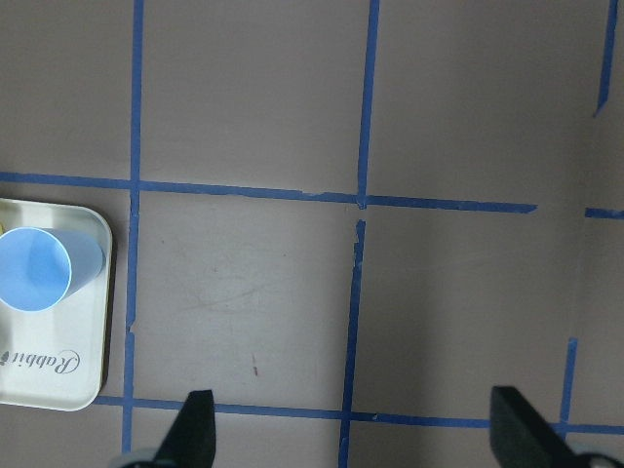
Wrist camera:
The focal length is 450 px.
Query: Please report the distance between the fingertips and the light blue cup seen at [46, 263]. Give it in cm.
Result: 42.3 cm
